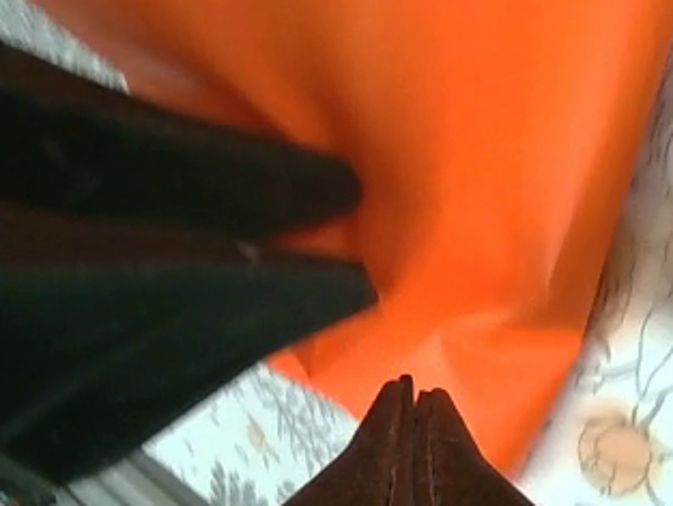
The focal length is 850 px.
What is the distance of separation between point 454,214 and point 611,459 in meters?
0.06

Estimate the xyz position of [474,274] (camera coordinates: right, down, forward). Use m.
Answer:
(0.029, 0.005, 0.176)

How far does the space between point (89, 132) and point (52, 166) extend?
12mm

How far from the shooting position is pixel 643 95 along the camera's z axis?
137 mm

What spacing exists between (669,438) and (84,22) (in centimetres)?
16.3

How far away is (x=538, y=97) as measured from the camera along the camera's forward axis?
0.505ft

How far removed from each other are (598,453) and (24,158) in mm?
134

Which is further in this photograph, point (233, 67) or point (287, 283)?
point (233, 67)

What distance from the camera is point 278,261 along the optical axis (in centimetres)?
17.1

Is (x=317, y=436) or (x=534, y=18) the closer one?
(x=534, y=18)

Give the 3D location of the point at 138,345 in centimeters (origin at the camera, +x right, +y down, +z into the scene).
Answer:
(-3.9, 1.9, 17.2)

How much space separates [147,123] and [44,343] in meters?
0.05

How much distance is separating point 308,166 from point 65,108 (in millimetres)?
51

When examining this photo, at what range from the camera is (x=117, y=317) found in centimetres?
16.5

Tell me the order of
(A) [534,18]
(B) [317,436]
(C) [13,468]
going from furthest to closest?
1. (B) [317,436]
2. (C) [13,468]
3. (A) [534,18]

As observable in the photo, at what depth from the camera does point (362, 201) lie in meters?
0.20

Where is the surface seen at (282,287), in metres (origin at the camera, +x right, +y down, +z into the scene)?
(-0.010, 0.007, 0.173)

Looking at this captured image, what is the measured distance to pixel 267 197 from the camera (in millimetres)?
197

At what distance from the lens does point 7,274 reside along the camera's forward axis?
0.15 meters

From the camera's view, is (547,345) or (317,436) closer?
(547,345)

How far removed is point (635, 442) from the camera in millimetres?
164

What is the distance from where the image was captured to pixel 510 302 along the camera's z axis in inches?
6.55

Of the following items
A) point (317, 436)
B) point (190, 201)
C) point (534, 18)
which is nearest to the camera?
point (534, 18)
